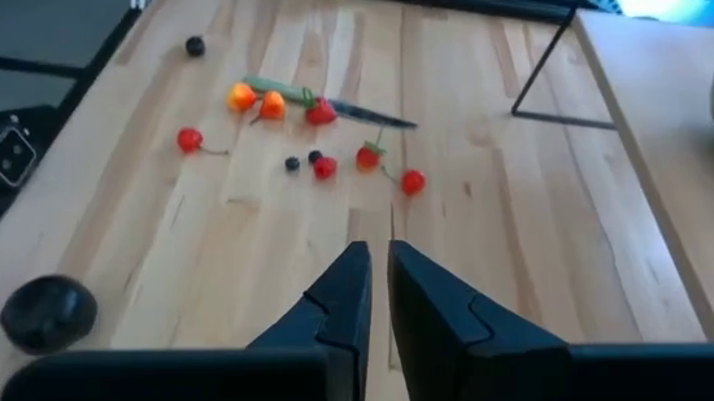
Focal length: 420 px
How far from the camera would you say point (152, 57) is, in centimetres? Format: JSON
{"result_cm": 52.5}
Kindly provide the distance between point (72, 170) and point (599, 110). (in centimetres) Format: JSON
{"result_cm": 63.5}
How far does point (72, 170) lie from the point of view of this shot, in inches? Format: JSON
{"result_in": 16.2}
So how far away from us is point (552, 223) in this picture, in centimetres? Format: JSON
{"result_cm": 45.1}
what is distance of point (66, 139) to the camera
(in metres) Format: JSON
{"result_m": 0.434}
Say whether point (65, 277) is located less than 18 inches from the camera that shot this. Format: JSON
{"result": true}
